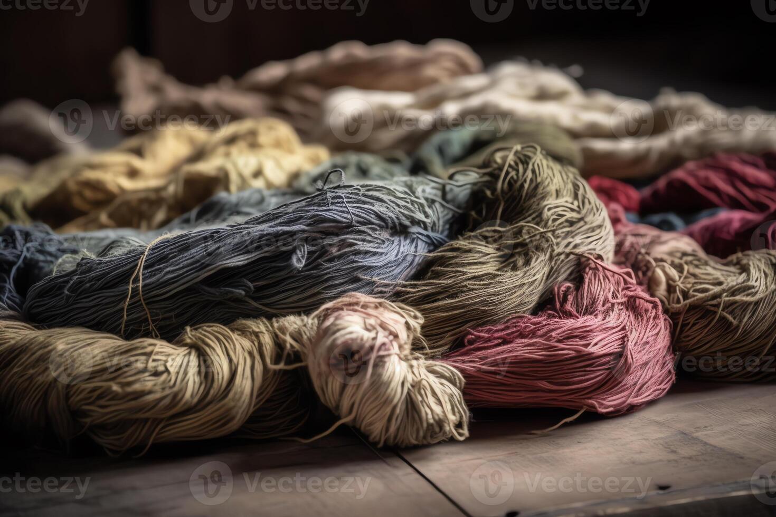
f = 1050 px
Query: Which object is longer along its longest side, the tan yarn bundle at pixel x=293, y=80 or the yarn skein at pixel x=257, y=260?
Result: The tan yarn bundle.
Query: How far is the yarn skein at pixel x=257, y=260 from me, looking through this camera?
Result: 74.5 centimeters.
